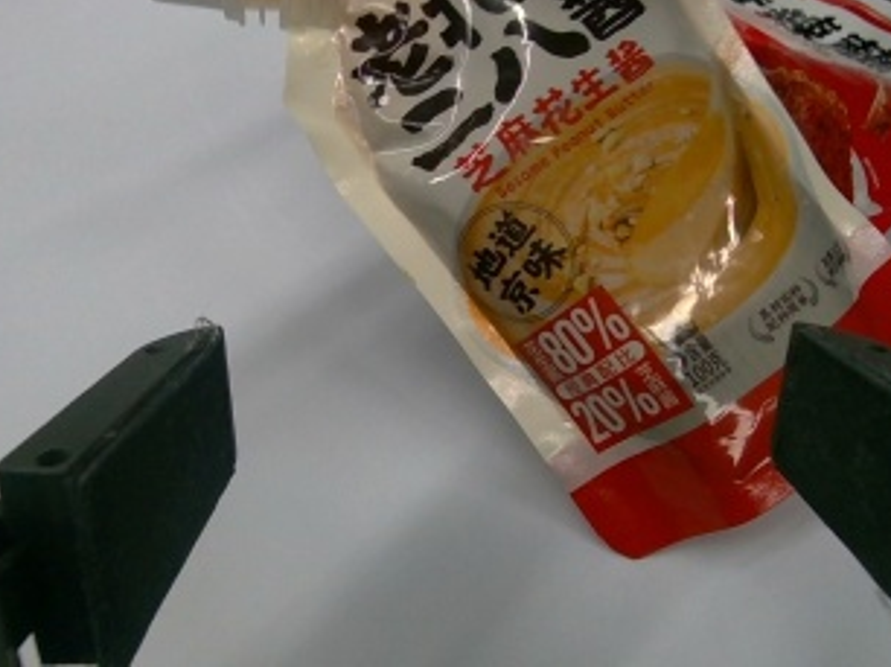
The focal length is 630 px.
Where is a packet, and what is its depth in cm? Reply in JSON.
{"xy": [540, 112], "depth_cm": 12.9}
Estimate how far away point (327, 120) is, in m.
0.13
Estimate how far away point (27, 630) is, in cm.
6.2
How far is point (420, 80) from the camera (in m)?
0.13
